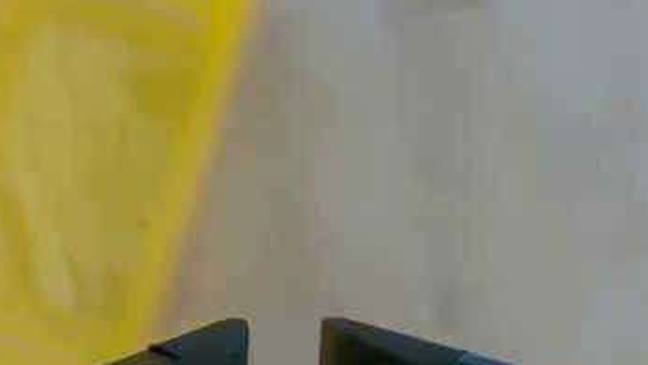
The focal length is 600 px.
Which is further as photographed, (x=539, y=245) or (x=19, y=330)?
(x=539, y=245)

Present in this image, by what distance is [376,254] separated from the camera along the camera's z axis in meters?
0.25

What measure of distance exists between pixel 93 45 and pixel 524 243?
0.20 metres

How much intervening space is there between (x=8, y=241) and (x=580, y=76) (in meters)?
0.25

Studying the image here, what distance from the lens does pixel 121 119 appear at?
24.0cm

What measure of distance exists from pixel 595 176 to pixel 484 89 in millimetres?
59

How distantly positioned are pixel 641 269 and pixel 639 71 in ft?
0.28

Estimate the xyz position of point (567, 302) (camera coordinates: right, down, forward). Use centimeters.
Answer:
(9.9, 5.0, 26.2)

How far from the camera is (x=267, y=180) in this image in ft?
0.81

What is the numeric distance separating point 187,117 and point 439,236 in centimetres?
11.4

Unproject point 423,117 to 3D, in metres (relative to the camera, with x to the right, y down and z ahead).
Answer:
(0.040, -0.026, 0.263)

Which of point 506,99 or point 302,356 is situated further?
point 506,99

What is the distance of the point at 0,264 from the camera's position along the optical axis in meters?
0.22

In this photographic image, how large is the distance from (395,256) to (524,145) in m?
0.07

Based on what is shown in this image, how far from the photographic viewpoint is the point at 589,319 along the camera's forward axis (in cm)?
26.2

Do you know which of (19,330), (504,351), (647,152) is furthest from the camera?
(647,152)

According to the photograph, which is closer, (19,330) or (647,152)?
(19,330)

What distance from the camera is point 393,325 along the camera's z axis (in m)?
0.25

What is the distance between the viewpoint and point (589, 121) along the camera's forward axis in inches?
10.87

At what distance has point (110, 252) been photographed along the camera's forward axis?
9.05 inches

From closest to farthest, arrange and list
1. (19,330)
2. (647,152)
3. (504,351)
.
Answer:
1. (19,330)
2. (504,351)
3. (647,152)

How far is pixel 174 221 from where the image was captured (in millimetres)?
237

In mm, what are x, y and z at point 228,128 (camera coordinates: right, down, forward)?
(-40, -22, 247)
